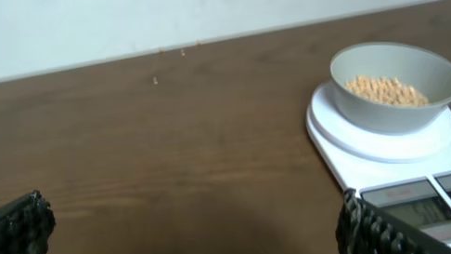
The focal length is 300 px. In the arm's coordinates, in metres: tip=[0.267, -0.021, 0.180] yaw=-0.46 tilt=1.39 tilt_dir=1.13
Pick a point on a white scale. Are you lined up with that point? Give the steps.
White scale: at (418, 172)
Going straight down, the gripper lands: below the image
Error right in the image: about 0.190 m
Error up in the image: about 0.134 m
Image right, in the arm's axes = (cos(yaw), sin(yaw)) = (cos(-0.46), sin(-0.46)) = (0.896, -0.444)
Image up, in the arm's axes = (-sin(yaw), cos(yaw)) = (0.444, 0.896)
Move = error right * image right + error up * image up = 0.190 * (0.896, -0.444) + 0.134 * (0.444, 0.896) = (0.230, 0.036) m
Target = tip + move = (0.267, -0.021) + (0.230, 0.036) = (0.497, 0.015) m
Length of the move = sqrt(0.230^2 + 0.036^2) = 0.233 m
Lined up (within 0.02 m)? 0.233 >= 0.02, so no
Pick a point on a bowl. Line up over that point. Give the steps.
Bowl: at (408, 62)
Going straight down, the gripper lands: below the image
Error right in the image: about 0.229 m
Error up in the image: about 0.249 m
Image right, in the arm's axes = (cos(yaw), sin(yaw)) = (cos(-0.46), sin(-0.46)) = (0.896, -0.444)
Image up, in the arm's axes = (-sin(yaw), cos(yaw)) = (0.444, 0.896)
Move = error right * image right + error up * image up = 0.229 * (0.896, -0.444) + 0.249 * (0.444, 0.896) = (0.316, 0.121) m
Target = tip + move = (0.267, -0.021) + (0.316, 0.121) = (0.583, 0.100) m
Length of the move = sqrt(0.316^2 + 0.121^2) = 0.338 m
Lined up before the move (within 0.02 m)? 0.338 >= 0.02, so no
